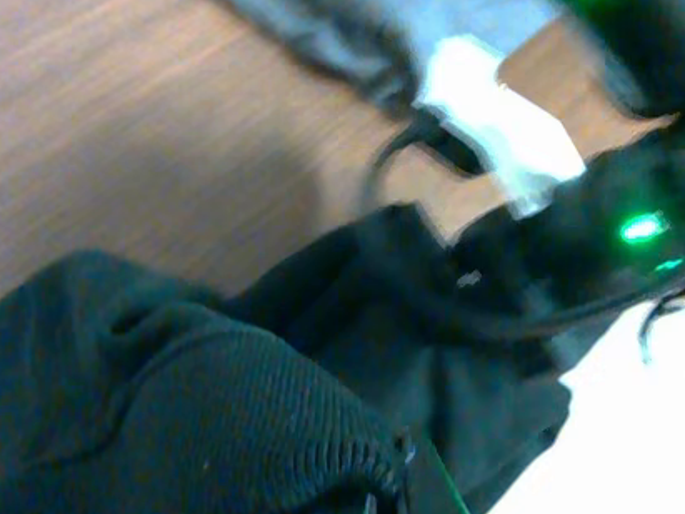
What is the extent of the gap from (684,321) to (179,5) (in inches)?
15.51

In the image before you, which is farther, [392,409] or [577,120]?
[577,120]

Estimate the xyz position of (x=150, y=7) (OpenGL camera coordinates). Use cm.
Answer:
(-11.7, 15.3, -34.4)

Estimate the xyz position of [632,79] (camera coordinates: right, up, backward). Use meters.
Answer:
(0.088, 0.054, -0.156)

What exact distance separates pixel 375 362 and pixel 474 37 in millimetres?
223

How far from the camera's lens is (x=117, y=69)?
32.5cm

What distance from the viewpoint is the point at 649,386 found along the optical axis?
32.8 cm

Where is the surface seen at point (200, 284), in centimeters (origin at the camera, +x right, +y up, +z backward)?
(-7.3, -1.5, -29.2)

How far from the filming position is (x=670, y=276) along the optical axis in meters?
0.172

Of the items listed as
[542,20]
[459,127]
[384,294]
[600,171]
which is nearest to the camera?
[600,171]

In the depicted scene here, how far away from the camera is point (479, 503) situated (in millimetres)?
275

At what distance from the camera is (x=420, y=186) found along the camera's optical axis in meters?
0.343

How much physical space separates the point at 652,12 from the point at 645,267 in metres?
0.082

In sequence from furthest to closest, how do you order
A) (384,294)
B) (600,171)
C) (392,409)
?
(384,294), (392,409), (600,171)

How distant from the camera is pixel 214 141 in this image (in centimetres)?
32.2

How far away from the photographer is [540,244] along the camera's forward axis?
0.201 metres

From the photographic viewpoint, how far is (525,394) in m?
0.285

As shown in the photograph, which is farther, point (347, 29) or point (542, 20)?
point (542, 20)

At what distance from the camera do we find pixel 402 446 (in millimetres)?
81

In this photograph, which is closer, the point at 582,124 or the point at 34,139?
the point at 34,139

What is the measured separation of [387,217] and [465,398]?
0.111 meters

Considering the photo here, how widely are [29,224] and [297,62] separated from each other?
182 mm

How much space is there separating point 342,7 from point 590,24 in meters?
0.207
